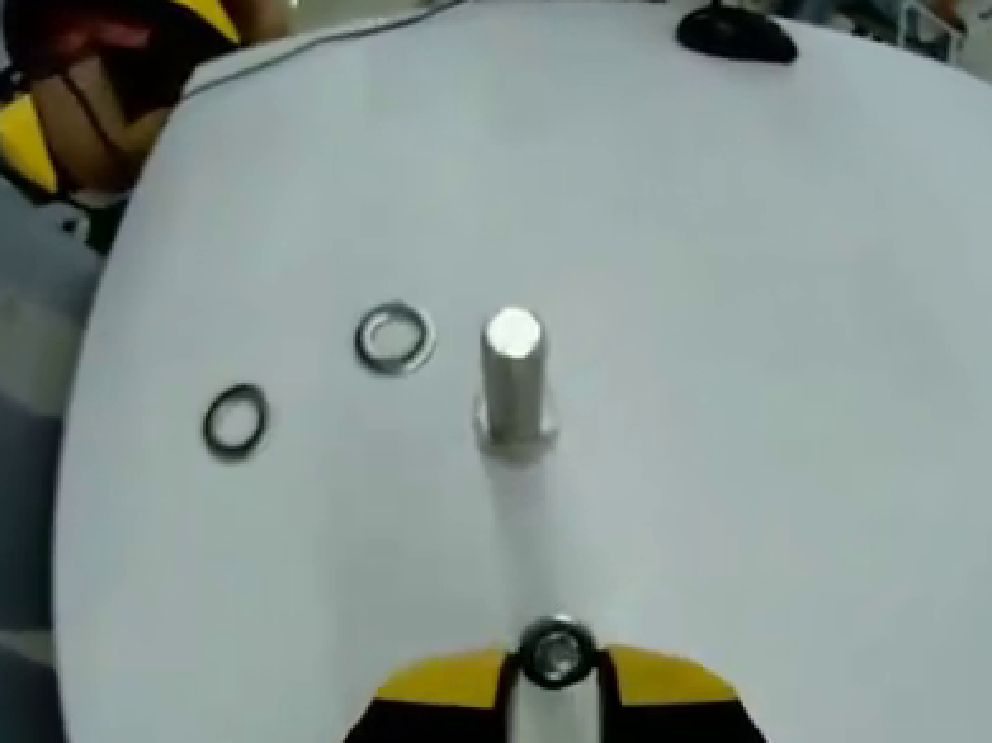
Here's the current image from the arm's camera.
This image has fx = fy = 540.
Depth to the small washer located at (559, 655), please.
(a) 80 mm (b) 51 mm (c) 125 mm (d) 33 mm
c

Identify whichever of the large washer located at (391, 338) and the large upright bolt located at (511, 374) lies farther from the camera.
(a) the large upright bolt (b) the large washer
b

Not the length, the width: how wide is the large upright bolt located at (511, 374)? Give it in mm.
20 mm

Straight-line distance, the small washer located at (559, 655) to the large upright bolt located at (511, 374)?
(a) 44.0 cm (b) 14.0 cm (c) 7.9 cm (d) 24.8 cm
c

